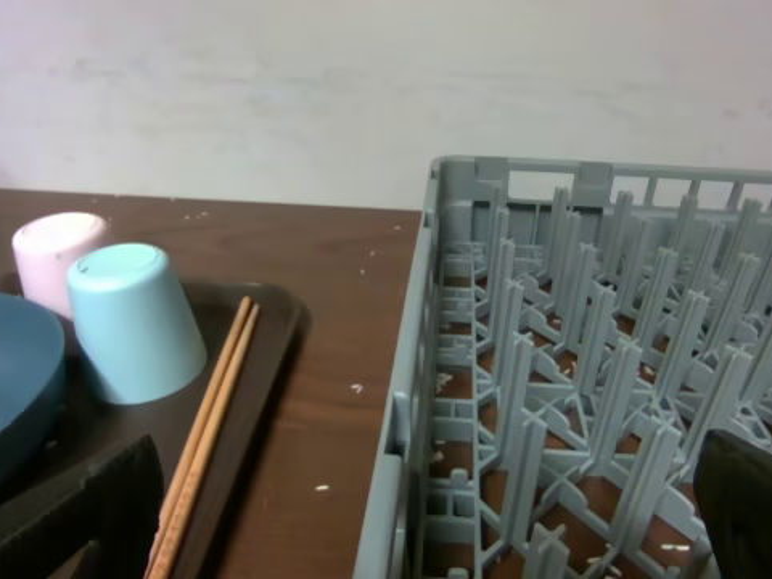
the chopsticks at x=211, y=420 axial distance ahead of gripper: 0.18 m
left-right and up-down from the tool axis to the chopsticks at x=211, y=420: Left: 0.13 m / down: 0.13 m
